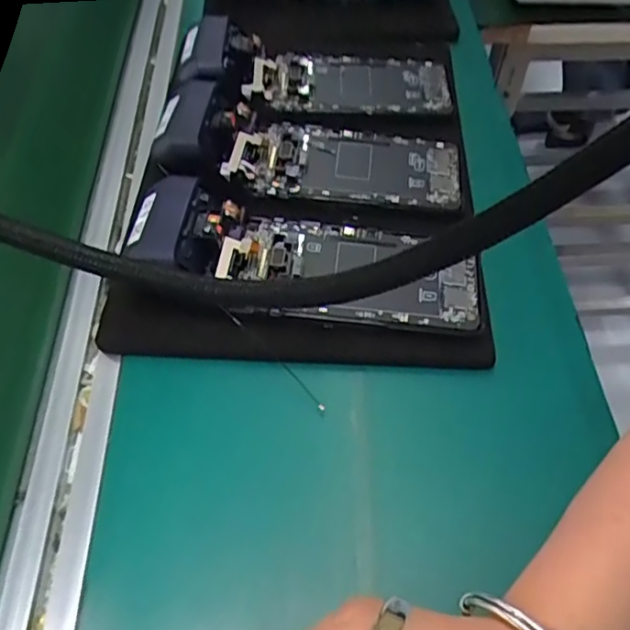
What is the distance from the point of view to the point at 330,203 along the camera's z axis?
1.509 ft

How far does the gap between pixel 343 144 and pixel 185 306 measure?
19.9 cm

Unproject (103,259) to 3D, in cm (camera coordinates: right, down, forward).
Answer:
(-4.4, -1.1, 12.7)

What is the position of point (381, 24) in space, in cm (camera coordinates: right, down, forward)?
(7.2, -31.6, 67.1)

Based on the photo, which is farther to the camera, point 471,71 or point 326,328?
point 471,71

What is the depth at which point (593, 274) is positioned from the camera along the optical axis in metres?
1.19

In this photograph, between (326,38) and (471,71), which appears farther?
(326,38)

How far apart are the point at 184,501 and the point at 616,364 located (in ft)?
4.15

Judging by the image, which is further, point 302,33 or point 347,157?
point 302,33

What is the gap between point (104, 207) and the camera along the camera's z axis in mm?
487

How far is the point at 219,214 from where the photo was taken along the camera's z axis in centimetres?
40.2

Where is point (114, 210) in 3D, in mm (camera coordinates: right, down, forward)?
(-158, -82, 487)

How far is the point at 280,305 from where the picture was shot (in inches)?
15.55

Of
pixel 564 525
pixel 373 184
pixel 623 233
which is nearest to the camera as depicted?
pixel 564 525

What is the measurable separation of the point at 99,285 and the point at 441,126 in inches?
11.82

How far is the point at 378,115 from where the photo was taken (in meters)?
0.53

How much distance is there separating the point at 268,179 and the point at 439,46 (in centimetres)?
29.4

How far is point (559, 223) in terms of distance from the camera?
4.159 ft

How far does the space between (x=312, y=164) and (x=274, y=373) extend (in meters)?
0.18

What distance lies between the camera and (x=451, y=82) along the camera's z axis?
592mm

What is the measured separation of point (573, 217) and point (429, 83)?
31.84 inches

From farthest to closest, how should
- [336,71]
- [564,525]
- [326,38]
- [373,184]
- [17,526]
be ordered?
1. [326,38]
2. [336,71]
3. [373,184]
4. [17,526]
5. [564,525]

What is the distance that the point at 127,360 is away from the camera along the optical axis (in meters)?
0.40
